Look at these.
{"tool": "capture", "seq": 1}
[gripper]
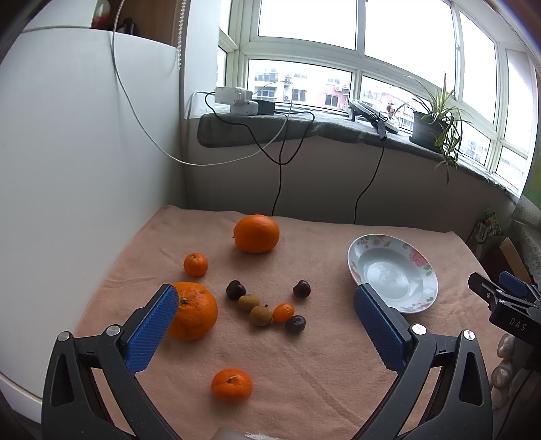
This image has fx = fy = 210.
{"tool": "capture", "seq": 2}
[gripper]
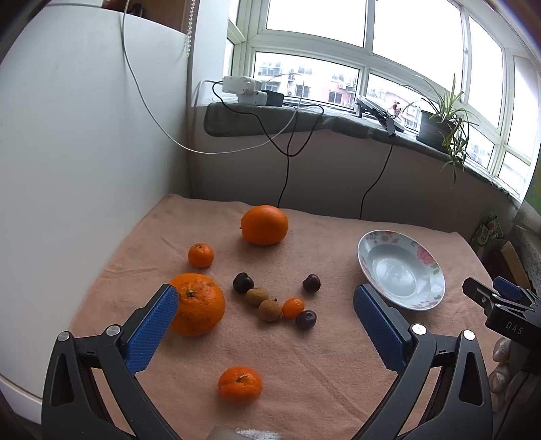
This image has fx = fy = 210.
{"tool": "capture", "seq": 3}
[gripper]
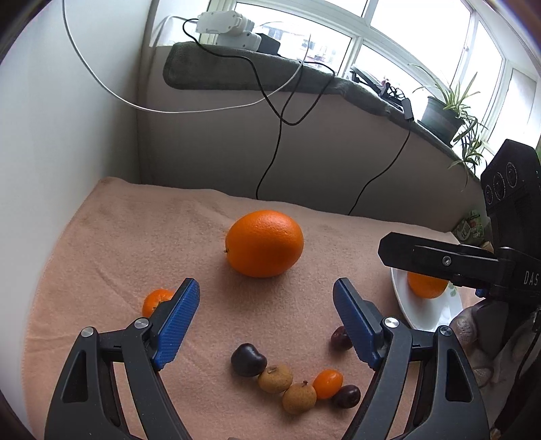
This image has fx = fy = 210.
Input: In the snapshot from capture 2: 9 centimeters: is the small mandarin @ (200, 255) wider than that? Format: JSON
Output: {"value": false}
